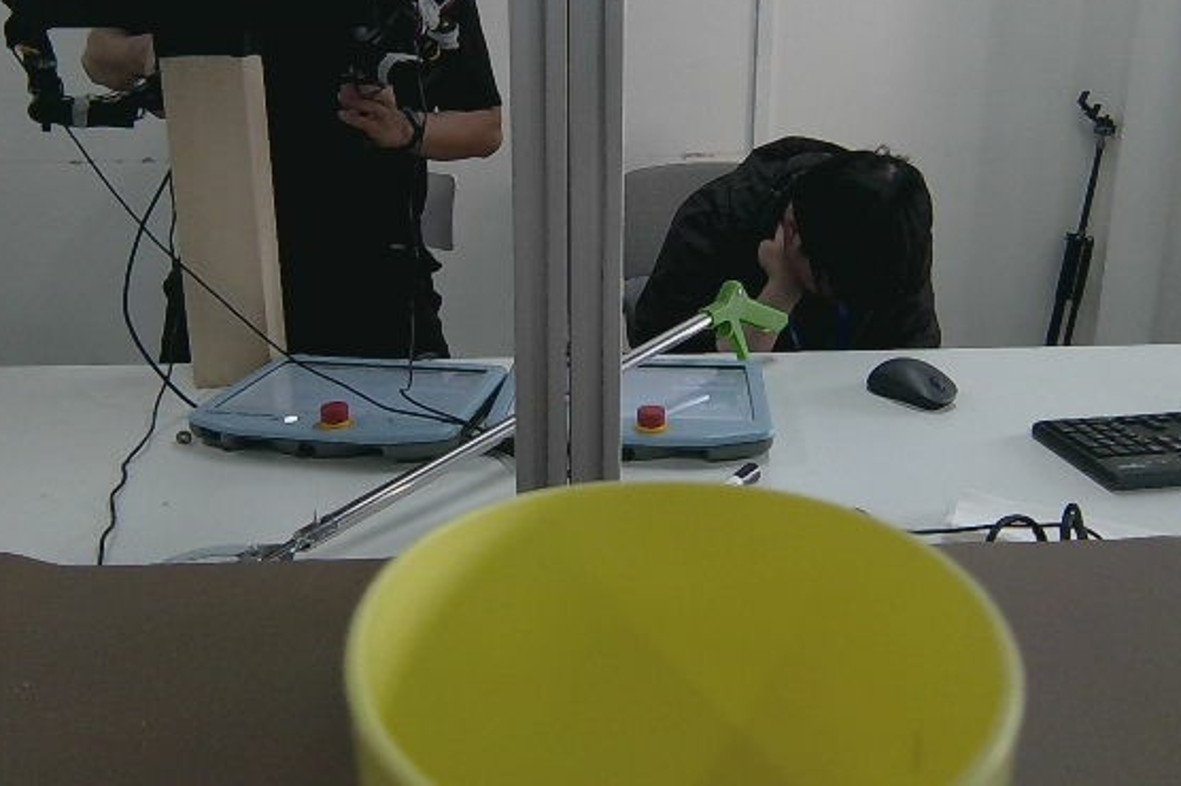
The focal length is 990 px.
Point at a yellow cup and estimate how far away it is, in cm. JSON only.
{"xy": [600, 636], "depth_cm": 14.2}
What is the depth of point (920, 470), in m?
0.972
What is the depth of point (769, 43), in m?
2.420
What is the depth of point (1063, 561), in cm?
61.0
